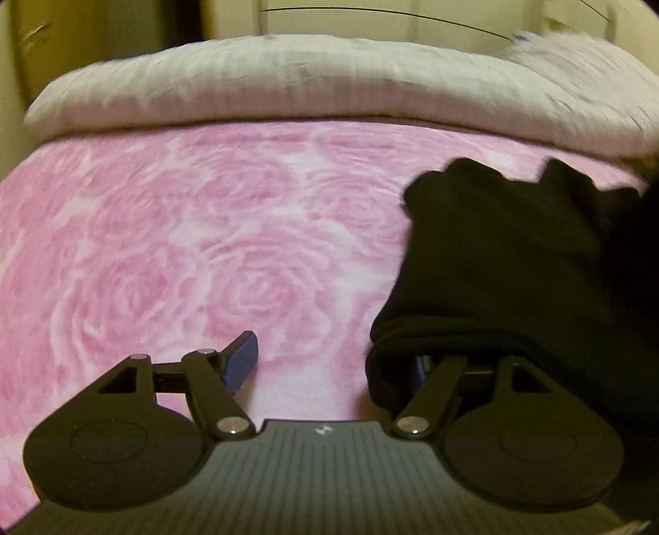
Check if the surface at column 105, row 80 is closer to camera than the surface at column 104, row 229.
No.
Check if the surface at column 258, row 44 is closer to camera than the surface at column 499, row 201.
No.
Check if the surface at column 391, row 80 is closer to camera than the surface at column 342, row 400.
No.
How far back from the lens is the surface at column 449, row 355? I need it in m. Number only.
0.096
